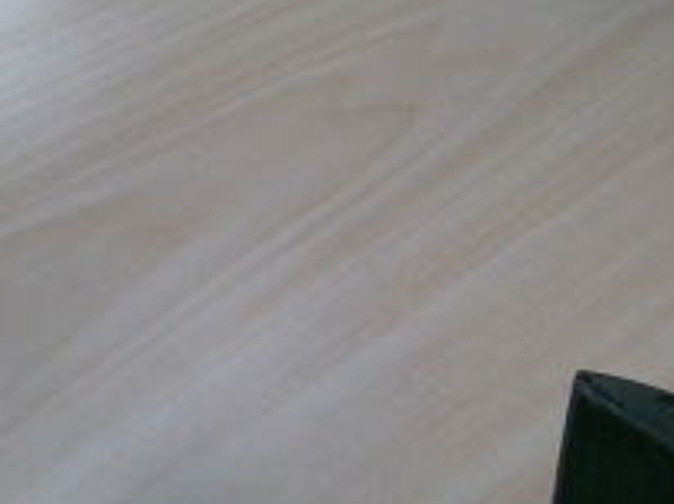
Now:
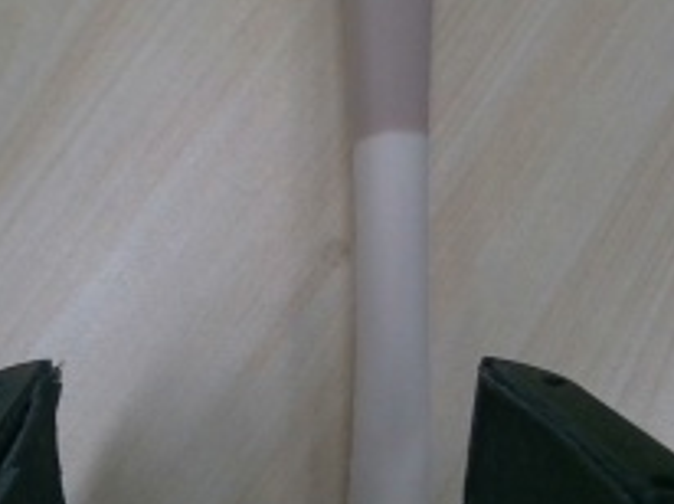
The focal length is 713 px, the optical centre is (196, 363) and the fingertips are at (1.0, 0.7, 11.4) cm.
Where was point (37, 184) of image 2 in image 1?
[514, 154]
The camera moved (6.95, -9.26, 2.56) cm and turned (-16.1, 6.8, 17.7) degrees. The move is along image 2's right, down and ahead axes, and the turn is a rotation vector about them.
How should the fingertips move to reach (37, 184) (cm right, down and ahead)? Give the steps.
Match in image 1: (514, 154)
Lens distortion: small
Corrected for the turn = (514, 154) rotated by (16.1, -6.8, -17.7) degrees = (339, -161)
Disparity in y = -161 − 184 = -345 px
Pixels from centre = -161 − 363 = -524 px
Depth = (focal length × move down − pixels from centre × move ahead) / disparity = (713 × (-9.26) − (-524) × 2.56) / (-345) = (-6602.38 − (-1341.44)) / (-345) = -5260.94 / (-345) = 15.2 cm
Right of the camera = (x − centre x) × depth / focal length = (37 − 196) × 15.2 / 713 = -3.4 cm
Down from the camera = (y − centre y) × depth / focal length = (184 − 363) × 15.2 / 713 = -3.8 cm
Offset = (right, down, depth) − fingertips = (-3.4, -3.8, 15.2) − (1.0, 0.7, 11.4) = (-4.4, -4.5, 3.8) cm
Between the fingers? no
